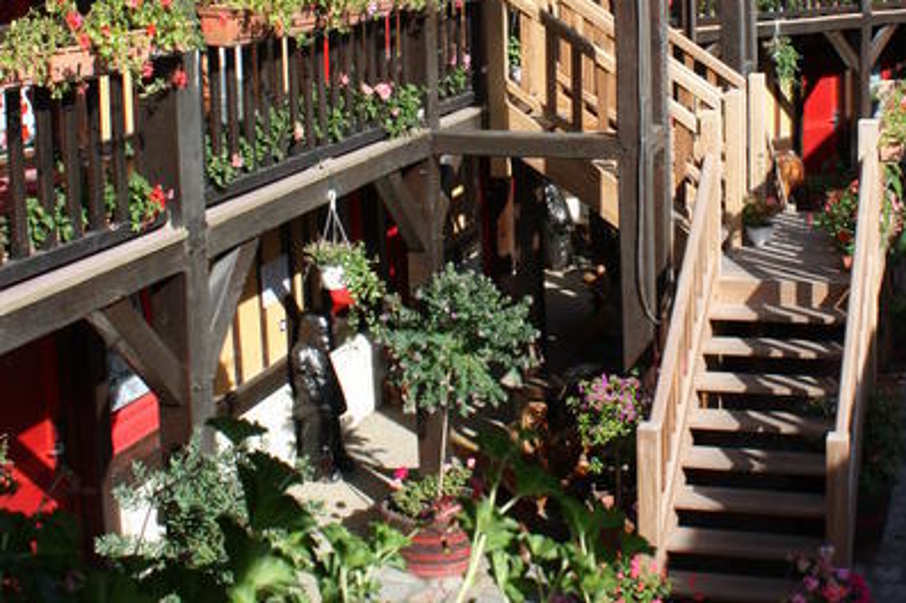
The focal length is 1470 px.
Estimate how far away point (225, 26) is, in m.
8.289
